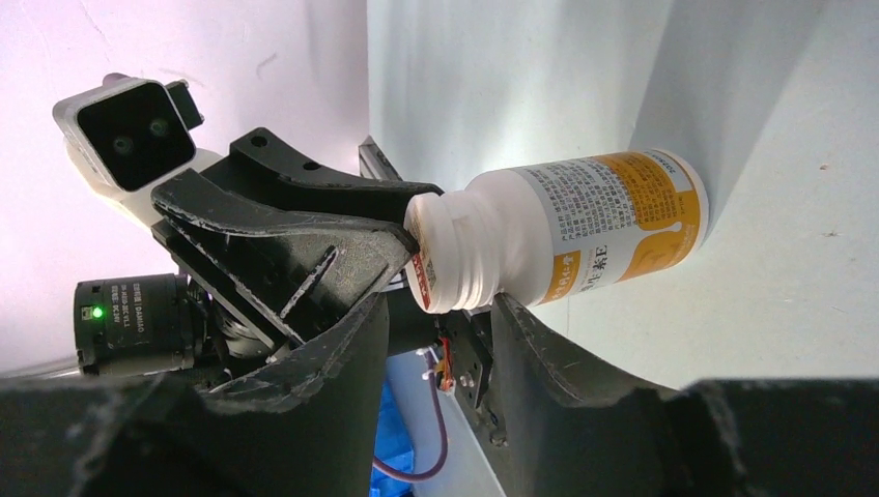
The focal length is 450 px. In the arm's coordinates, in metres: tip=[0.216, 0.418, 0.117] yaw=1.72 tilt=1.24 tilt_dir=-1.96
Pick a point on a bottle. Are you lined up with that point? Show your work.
Bottle: at (554, 228)
Spot straight below the gripper: (670, 257)
Gap right in the picture: about 0.011 m, after correcting for the viewing angle (in raw pixels, the point is left of the landing spot)
Gap up in the picture: about 0.026 m
Picture right, in the arm's axes = (cos(yaw), sin(yaw)) = (cos(1.72), sin(1.72)) = (-0.149, 0.989)
Picture up, in the arm's axes = (-sin(yaw), cos(yaw)) = (-0.989, -0.149)
Move = gap right * picture right + gap up * picture up = 0.011 * (-0.149, 0.989) + 0.026 * (-0.989, -0.149) = (-0.027, 0.007) m
Target = tip + move = (0.216, 0.418) + (-0.027, 0.007) = (0.189, 0.425) m
Length of the move = sqrt((-0.027)^2 + 0.007^2) = 0.028 m
Lined up (within 0.02 m)? 0.028 >= 0.02, so no
